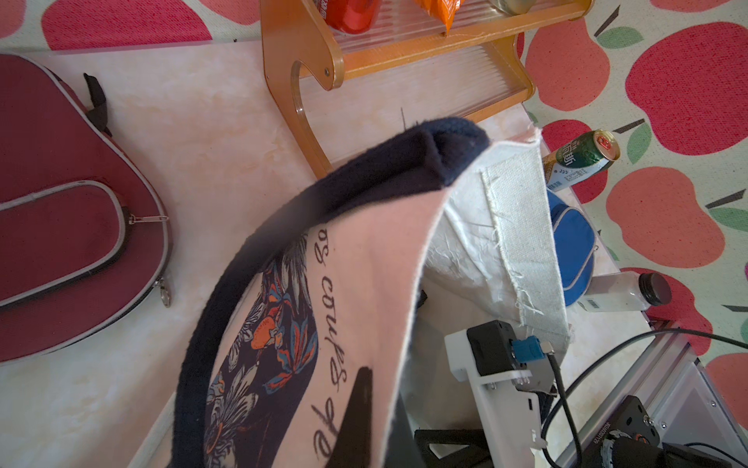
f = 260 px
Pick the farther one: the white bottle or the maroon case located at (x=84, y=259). The white bottle
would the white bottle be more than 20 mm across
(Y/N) Y
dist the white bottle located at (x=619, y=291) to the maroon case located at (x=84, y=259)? 656 mm
